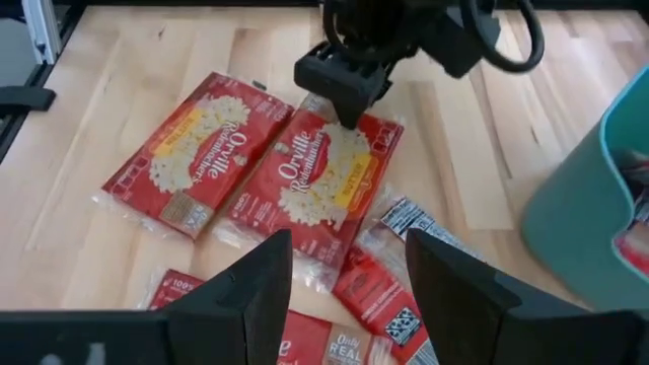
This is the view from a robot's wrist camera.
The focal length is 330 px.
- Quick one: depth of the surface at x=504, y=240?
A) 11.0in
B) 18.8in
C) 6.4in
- A)
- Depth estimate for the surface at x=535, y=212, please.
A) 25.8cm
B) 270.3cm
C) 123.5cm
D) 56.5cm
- A)
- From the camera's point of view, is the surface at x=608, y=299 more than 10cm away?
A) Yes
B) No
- A)
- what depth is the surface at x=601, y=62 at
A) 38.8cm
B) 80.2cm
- A)
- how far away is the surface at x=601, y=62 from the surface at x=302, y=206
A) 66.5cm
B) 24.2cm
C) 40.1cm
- C)
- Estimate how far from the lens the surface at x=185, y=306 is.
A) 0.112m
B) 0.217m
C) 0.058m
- C)
